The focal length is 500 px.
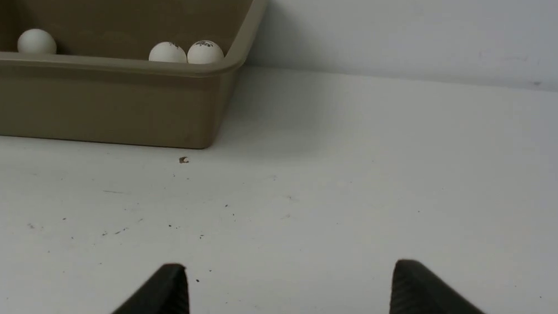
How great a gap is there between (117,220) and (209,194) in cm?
7.3

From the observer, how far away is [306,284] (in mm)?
325

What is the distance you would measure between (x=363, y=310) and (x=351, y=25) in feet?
1.186

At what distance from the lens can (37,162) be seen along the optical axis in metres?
0.436

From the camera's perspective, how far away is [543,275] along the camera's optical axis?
335 mm

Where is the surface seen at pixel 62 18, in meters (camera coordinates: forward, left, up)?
(0.584, 0.249, 0.160)

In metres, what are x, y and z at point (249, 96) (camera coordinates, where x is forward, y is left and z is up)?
(0.553, 0.033, 0.066)

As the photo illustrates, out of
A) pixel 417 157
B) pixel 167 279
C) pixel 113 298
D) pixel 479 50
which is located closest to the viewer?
pixel 167 279

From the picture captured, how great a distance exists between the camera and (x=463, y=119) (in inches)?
20.26

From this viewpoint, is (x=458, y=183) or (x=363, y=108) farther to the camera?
(x=363, y=108)

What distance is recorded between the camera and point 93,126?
447 millimetres

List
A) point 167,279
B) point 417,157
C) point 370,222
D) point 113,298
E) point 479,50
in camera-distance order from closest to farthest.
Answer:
1. point 167,279
2. point 113,298
3. point 370,222
4. point 417,157
5. point 479,50

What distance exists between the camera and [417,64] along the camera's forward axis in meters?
0.590

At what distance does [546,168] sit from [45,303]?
408 mm

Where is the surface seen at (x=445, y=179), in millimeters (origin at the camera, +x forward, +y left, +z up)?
(426, -140, -19)

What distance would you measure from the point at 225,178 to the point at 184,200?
0.140 feet

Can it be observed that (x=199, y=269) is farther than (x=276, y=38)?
No

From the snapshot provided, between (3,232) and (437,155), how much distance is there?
359 mm

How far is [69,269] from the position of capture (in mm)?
332

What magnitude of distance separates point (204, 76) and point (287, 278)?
0.161 metres

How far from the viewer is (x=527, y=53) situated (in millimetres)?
566

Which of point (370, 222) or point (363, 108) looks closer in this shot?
point (370, 222)

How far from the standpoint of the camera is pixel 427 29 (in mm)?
565
